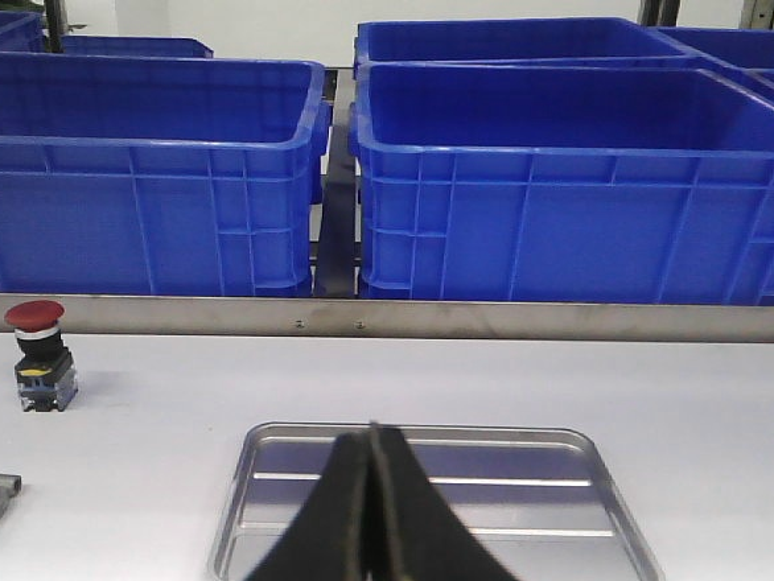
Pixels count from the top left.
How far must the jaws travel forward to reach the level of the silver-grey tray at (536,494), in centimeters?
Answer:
24.2 cm
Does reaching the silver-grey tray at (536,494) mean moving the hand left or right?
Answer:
Right
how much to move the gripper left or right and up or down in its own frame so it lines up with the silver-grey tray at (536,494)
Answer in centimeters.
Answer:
10.6 cm right, 18.4 cm down
